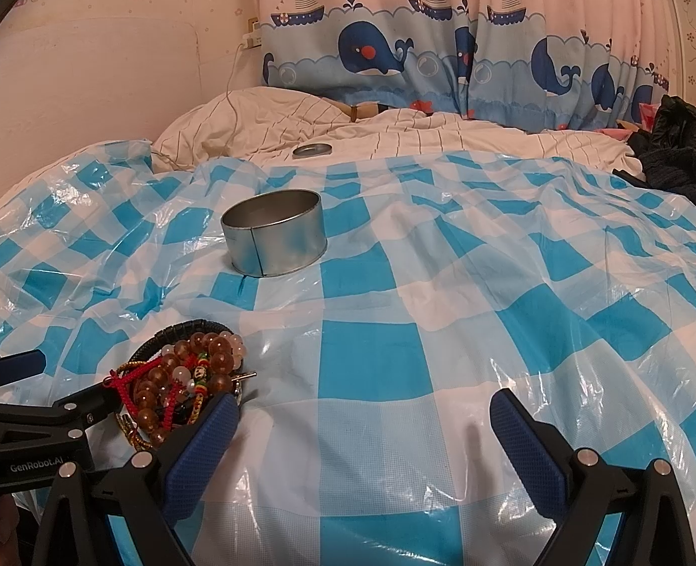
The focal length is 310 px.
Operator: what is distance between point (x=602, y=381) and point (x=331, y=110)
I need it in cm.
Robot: 111.8
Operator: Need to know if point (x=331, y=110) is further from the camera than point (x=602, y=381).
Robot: Yes
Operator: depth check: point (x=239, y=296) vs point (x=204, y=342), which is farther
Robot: point (x=239, y=296)
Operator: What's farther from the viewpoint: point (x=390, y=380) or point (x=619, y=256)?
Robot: point (x=619, y=256)
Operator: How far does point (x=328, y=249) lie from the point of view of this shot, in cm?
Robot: 30.4
